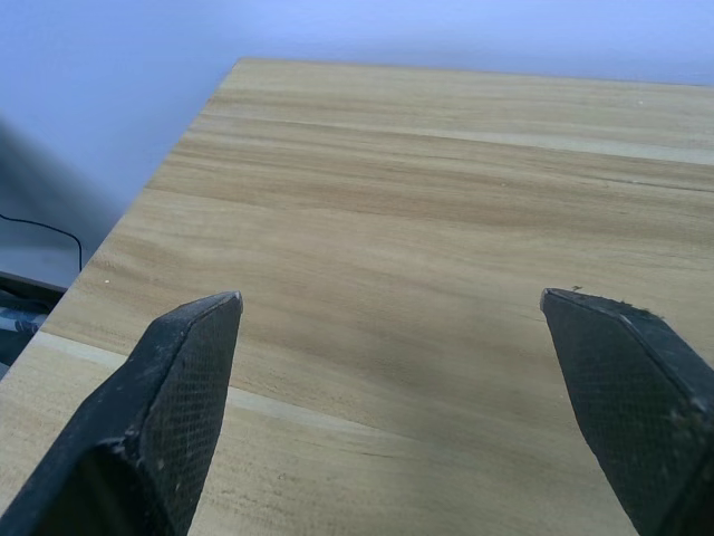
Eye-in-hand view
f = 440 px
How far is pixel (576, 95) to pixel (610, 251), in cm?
11cm
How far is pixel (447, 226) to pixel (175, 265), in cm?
12cm
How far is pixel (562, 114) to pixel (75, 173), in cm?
52cm
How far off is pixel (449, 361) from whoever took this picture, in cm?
15cm
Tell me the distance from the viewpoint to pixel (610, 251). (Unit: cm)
16cm
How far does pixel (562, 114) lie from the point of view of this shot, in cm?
22cm
